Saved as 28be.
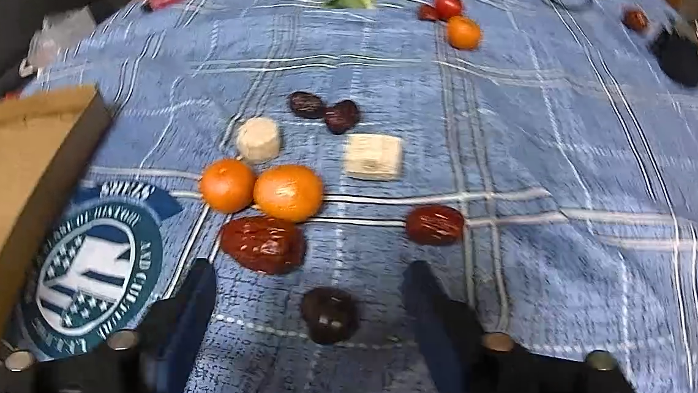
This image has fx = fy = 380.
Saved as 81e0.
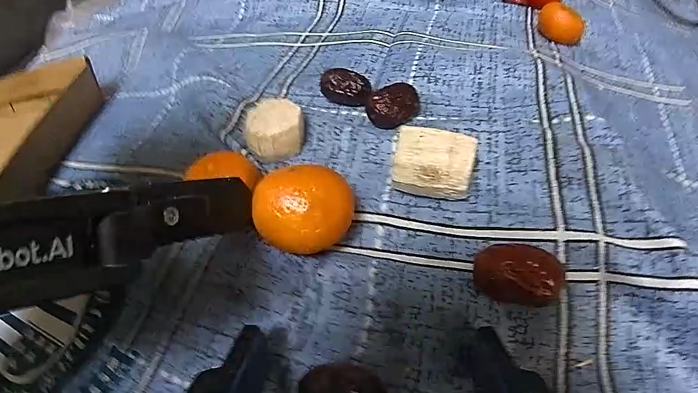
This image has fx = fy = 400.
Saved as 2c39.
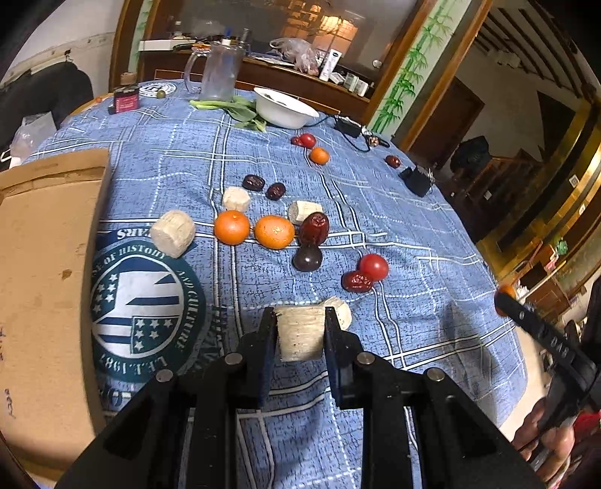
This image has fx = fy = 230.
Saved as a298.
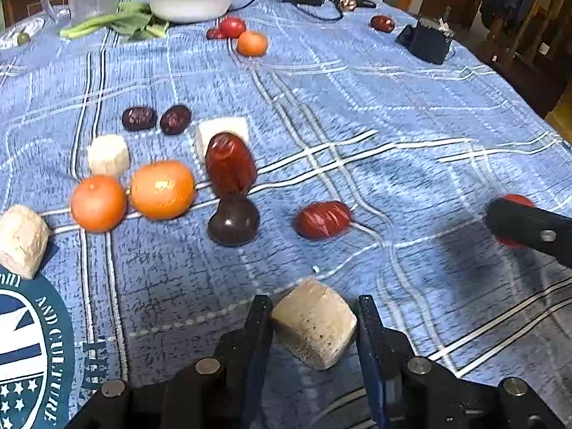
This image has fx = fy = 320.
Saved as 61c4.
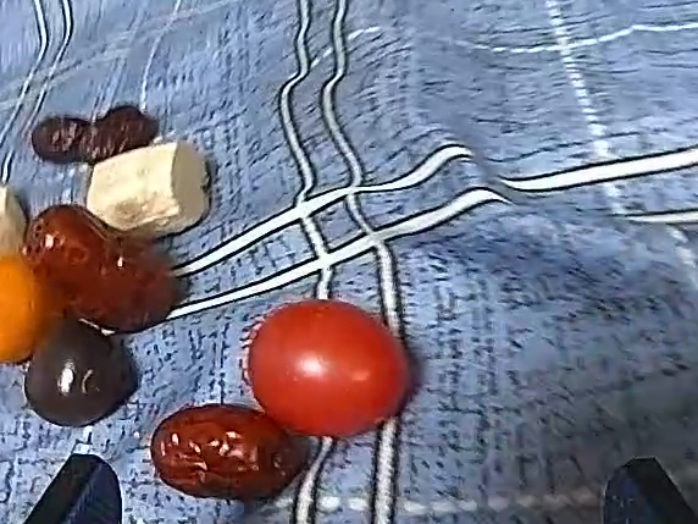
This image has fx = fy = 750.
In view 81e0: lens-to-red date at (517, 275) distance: 4.8 in.
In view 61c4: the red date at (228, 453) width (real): 0.8 in.
